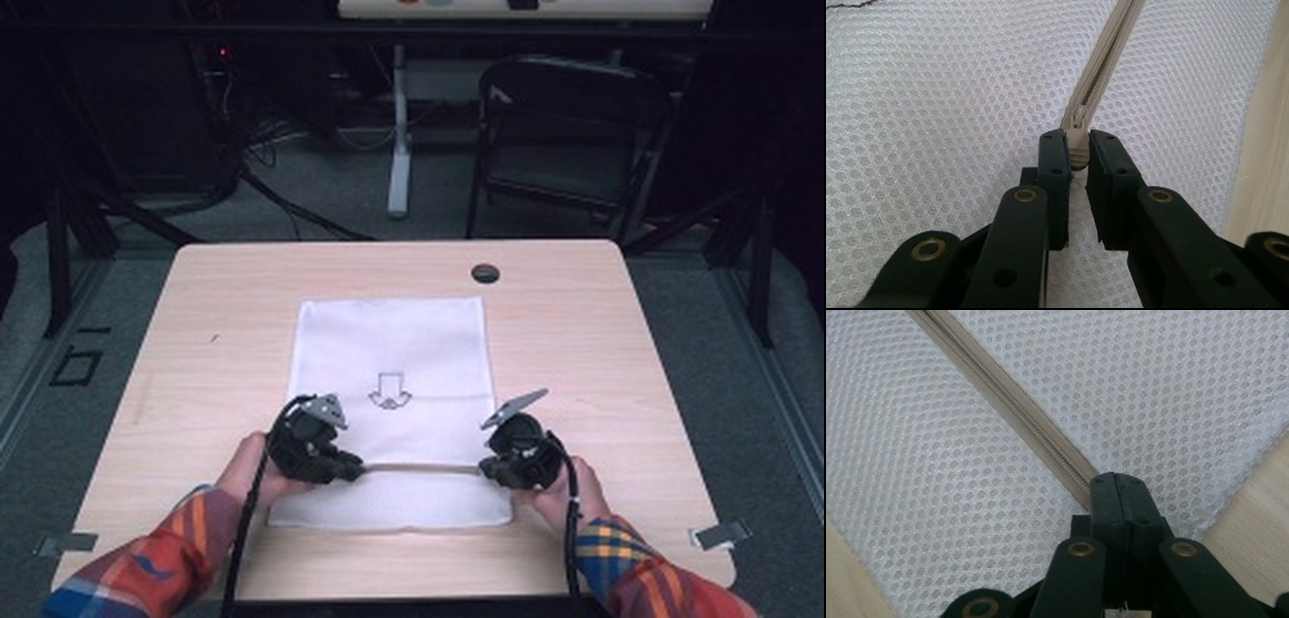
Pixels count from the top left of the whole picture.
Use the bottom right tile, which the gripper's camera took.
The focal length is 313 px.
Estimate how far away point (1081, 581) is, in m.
0.060
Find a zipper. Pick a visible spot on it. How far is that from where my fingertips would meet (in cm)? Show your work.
Where the fingertips would meet: at (1112, 499), depth ~ 11.2 cm
Zipper: at (1000, 389), depth ~ 12.5 cm
Ahead = object depth - fingertip depth = 12.5 - 11.2 = 1.3 cm
Right of the fingertips ~ -4.4 cm
Down from the fingertips ~ -4.4 cm
Total distance = sqrt(ahead**2 + right**2 + down**2) = sqrt(1.3**2 + (-4.4)**2 + (-4.4)**2) = 6.4 cm
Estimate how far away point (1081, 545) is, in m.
0.071
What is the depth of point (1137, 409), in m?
0.118
